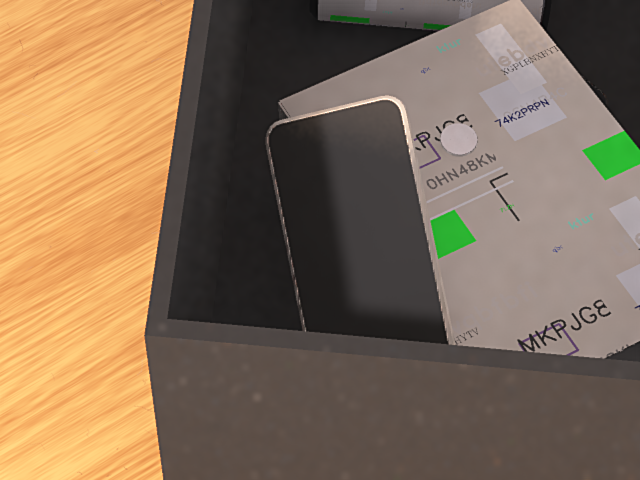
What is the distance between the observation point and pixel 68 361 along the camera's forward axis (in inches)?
39.44

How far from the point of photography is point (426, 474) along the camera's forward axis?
87.0 centimetres

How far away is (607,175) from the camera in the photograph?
96.4 centimetres

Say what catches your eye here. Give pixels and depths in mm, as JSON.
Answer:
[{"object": "book", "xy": [520, 188], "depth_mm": 961}, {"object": "phone", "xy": [358, 223], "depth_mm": 910}]

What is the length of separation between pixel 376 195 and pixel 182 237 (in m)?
0.135

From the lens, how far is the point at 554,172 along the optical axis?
3.168 ft

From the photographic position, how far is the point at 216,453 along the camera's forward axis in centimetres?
87.0

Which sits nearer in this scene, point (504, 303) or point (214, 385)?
point (214, 385)

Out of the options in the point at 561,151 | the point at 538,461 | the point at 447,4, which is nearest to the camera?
the point at 538,461

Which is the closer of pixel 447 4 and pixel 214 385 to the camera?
pixel 214 385

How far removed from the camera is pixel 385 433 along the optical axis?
83.3cm

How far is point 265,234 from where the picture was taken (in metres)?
1.037

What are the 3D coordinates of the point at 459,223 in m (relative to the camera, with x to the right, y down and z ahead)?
(0.069, -0.008, 0.950)

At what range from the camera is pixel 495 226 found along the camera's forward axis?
94.8 cm

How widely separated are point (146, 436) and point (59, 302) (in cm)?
9.1

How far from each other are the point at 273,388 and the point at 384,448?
0.241ft

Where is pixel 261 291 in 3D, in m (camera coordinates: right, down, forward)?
(-0.031, 0.028, 1.021)

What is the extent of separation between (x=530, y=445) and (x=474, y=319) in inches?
4.06
